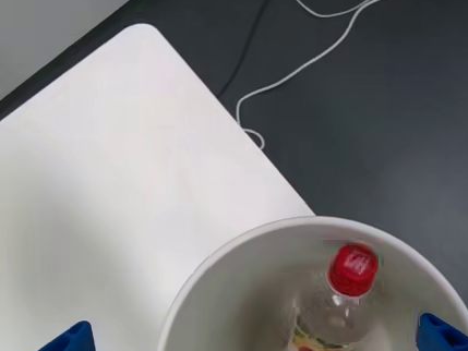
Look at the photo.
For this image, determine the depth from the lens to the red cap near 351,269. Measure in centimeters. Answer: The camera is 31 cm from the red cap near 351,269.
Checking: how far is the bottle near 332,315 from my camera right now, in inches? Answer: It's roughly 14 in from the lens.
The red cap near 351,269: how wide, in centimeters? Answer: Looks like 3 cm.
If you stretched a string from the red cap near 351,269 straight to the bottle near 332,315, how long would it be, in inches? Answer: I get 2 in.
